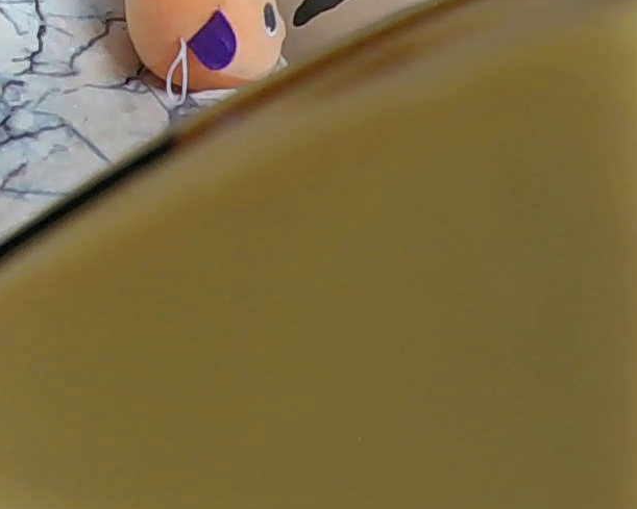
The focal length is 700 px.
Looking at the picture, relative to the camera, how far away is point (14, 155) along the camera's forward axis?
328 millimetres

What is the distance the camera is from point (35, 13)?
38.9 centimetres

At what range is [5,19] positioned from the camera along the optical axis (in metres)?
0.367

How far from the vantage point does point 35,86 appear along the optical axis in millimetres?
362

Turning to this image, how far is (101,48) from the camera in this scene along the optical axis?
42.2cm

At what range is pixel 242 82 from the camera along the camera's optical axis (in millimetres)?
421

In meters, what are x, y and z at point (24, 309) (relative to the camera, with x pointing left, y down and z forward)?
(0.011, 0.002, 0.024)

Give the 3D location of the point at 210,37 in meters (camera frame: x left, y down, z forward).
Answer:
(0.065, -0.127, 0.390)

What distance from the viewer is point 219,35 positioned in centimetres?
39.0

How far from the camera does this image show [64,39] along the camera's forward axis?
0.399 metres

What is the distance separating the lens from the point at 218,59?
391 millimetres
